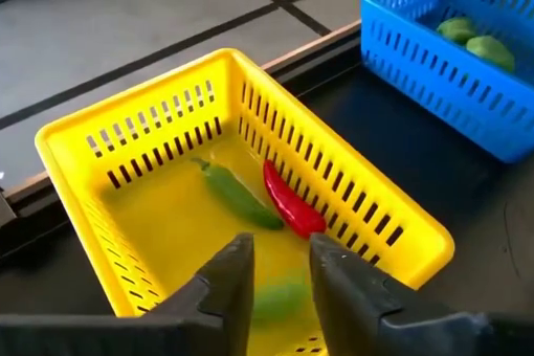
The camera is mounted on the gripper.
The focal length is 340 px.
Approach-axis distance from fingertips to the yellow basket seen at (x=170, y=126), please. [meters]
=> 0.100 m
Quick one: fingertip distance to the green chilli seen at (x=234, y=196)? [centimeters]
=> 8.6 cm
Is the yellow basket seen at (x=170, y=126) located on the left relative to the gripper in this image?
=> yes
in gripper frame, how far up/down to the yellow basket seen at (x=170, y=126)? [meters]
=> up: 0.024 m
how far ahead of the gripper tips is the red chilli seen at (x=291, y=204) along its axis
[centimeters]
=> 7.2 cm
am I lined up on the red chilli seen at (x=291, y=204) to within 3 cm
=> yes
